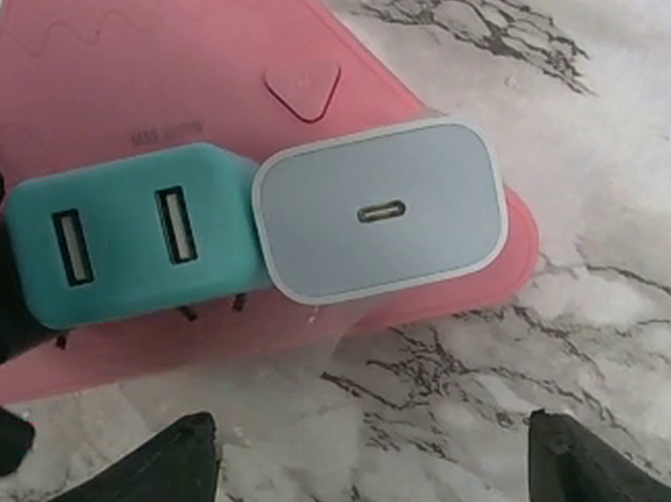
* **grip width for the teal plug (centimeters):** 2.6
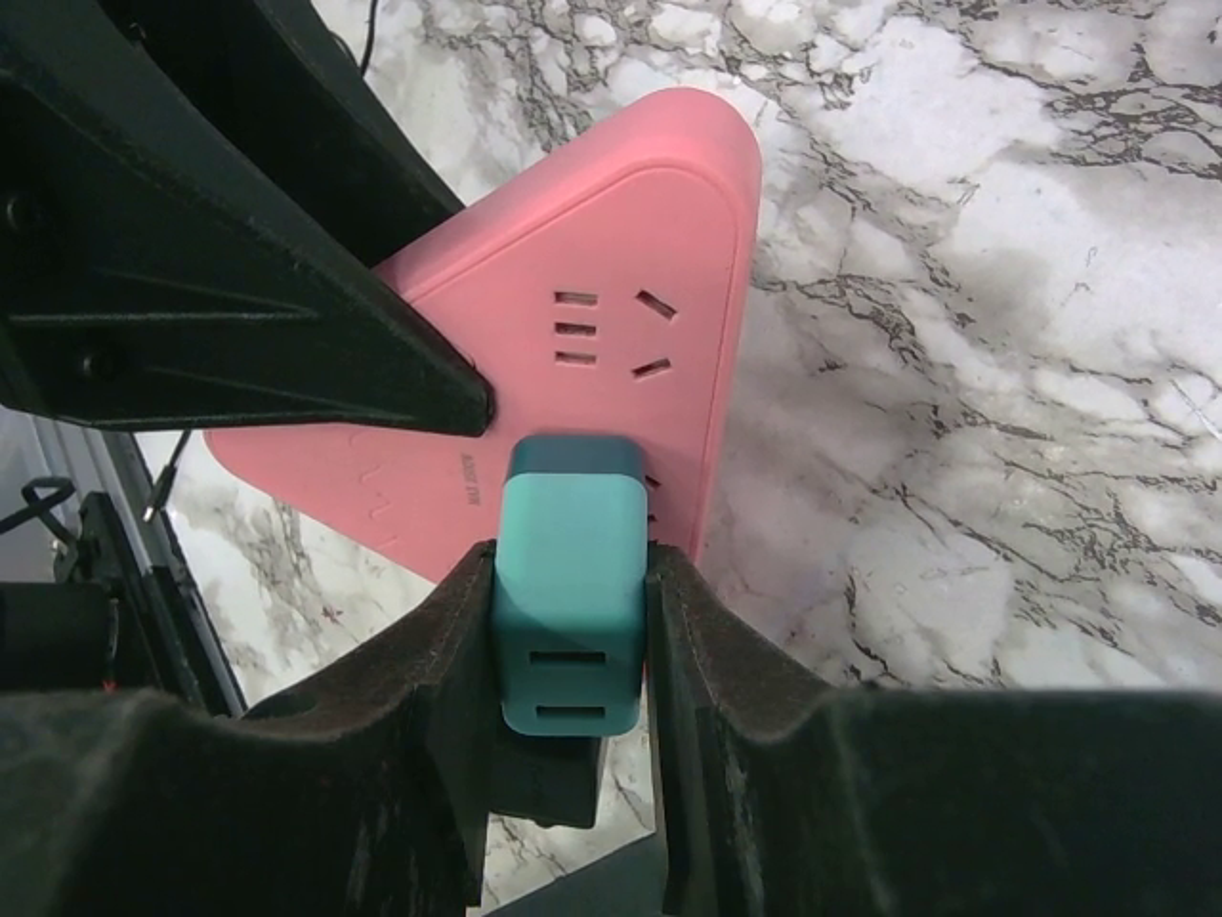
* **grip width for the teal block-shaped plug (centimeters):** 2.4
